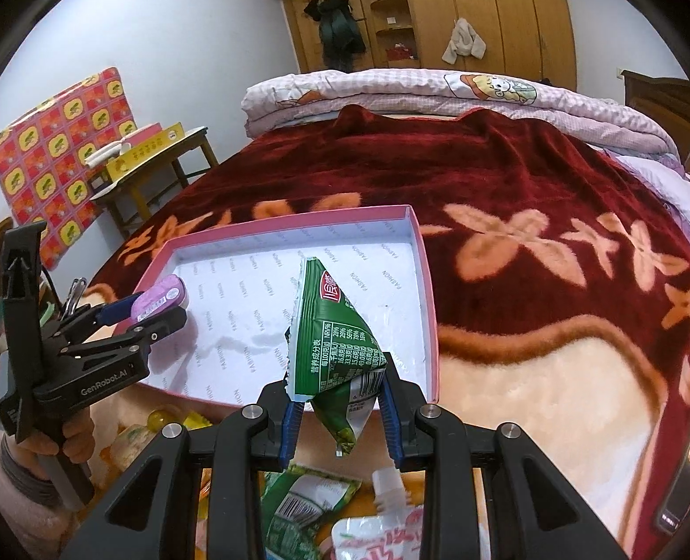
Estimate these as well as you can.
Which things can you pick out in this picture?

There is a shallow box, some snack packets, a purple item held in a gripper, a bed with blankets, a small table, wooden cupboards and black gripper jaws.

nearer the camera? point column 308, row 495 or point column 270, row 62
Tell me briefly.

Looks like point column 308, row 495.

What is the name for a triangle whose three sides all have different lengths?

A scalene triangle

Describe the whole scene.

A bedroom is seen from behind a black gripper, with a large bed covered by a dark red blanket with a floral pattern. An open box and several packaged items lie on the bed, and a hand at the left holds a second gripper. A small table stands by the wall, with wooden cupboards in the background.

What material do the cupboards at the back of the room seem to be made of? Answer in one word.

Wood

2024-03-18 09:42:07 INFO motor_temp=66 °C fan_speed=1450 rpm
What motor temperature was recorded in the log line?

The recorded motor temperature was 66 °C.

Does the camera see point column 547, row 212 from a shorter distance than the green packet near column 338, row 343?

No.

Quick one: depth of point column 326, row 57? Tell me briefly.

It's roughly 231.5 cm from the lens.

